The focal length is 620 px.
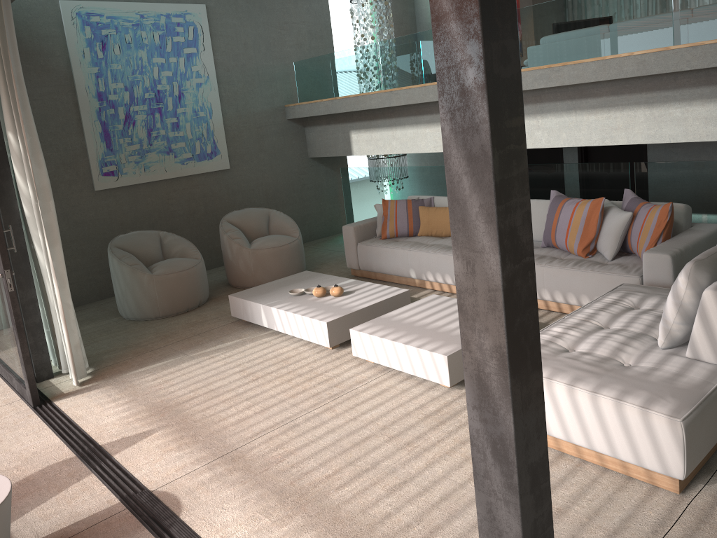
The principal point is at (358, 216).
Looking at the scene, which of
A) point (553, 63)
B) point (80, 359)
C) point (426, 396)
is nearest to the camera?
point (426, 396)

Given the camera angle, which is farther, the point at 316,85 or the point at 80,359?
the point at 316,85

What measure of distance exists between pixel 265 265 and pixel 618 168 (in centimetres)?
374

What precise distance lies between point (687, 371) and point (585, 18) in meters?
3.54

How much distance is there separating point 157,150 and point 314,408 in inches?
180

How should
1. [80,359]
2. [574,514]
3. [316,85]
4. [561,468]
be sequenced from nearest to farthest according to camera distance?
[574,514], [561,468], [80,359], [316,85]

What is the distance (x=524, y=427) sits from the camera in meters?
1.32

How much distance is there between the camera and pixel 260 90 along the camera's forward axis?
27.2ft

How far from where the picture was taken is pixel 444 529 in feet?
8.47

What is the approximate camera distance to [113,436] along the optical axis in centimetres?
374

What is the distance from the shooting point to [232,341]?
16.9 ft

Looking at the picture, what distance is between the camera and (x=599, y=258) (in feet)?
16.0

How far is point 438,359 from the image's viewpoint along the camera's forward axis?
3784 mm

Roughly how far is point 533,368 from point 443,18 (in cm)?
76

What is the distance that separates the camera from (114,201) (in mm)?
7073

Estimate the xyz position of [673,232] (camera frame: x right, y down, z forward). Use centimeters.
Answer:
(245, 12, 481)

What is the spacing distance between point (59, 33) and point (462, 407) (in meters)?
5.73

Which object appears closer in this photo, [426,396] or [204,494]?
[204,494]

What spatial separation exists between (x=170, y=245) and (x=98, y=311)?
1.04 metres

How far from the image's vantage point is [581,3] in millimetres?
5396

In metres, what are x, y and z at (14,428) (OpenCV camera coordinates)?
(-2.26, 1.38, 4.06)

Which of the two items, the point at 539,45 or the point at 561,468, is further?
the point at 539,45

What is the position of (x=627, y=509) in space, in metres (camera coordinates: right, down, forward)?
(1.12, 1.22, 2.57)
